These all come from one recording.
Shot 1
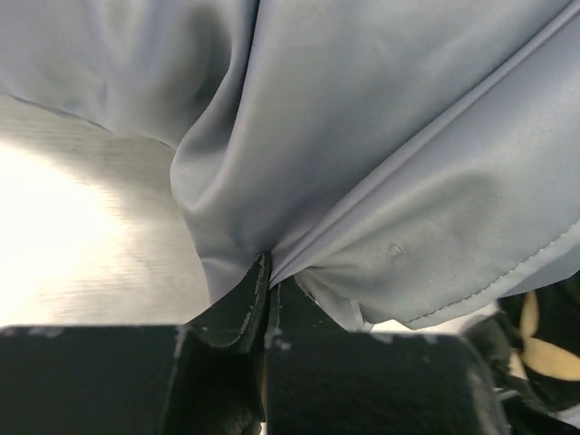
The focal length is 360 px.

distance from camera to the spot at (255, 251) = 15 cm.
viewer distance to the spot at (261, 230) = 14 cm.
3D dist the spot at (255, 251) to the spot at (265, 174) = 4 cm.
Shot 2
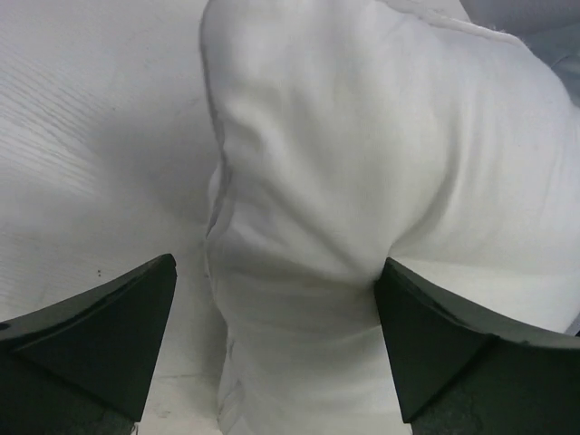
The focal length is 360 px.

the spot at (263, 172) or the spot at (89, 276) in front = The spot at (263, 172).
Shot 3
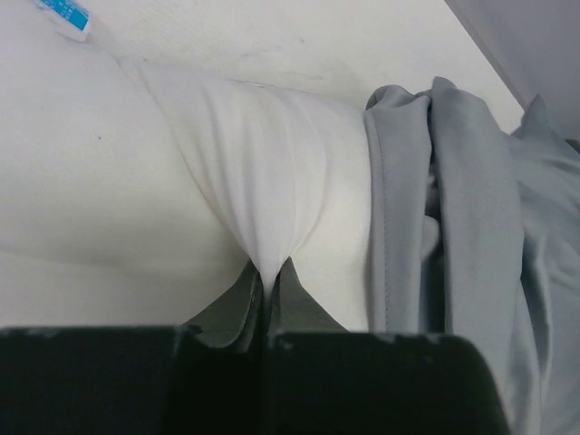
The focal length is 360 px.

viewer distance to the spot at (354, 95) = 40 cm.
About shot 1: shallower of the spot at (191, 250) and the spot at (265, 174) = The spot at (265, 174).
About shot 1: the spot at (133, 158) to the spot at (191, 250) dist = 8 cm.
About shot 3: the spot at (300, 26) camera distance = 36 cm.
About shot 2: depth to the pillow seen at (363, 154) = 13 cm.
